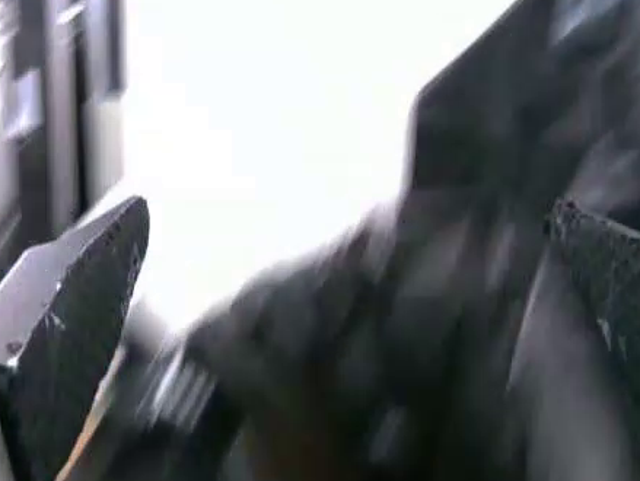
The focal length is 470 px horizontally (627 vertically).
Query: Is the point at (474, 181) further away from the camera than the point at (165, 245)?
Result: Nope
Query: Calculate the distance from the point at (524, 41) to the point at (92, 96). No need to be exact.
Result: ~1200 mm
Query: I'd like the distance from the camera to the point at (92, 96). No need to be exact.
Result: ~1286 mm
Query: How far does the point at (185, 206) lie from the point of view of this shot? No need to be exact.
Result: ~835 mm
